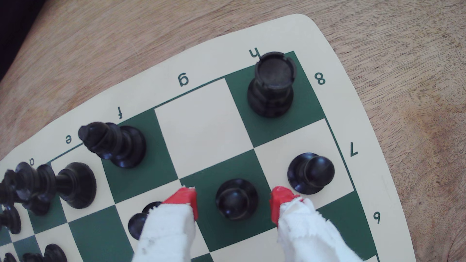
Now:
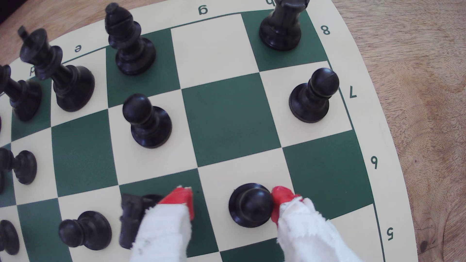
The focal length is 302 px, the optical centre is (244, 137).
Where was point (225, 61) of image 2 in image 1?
[217, 141]
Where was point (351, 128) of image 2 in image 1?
[353, 189]
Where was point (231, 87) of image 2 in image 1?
[228, 170]
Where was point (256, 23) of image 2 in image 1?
[243, 87]
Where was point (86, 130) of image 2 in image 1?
[101, 225]
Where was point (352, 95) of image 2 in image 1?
[352, 153]
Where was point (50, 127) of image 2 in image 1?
[67, 223]
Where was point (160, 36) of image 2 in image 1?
[145, 119]
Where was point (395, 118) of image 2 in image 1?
[399, 164]
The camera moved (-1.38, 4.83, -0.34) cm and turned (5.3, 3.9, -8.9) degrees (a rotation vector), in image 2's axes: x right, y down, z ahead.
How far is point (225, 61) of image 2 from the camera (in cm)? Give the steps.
Same point in image 1: (217, 141)
Lens distortion: small
Without the rotation = (217, 141) rotated by (-5.3, -3.9, 8.9) degrees = (194, 163)
Disparity in y = 163 - 61 = 102 px
Pixels from centre = 163 - 137 = 26 px
Depth = (focal length × move down - pixels from centre × move ahead) / disparity = (302 × 4.83 - 26 × (-0.34)) / 102 = (1458.66 - (-8.84)) / 102 = 1467.5 / 102 = 14.4 cm
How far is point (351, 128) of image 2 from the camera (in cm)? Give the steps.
Same point in image 1: (353, 189)
Lens distortion: too large to triangulate
Depth ≈ 13.6 cm
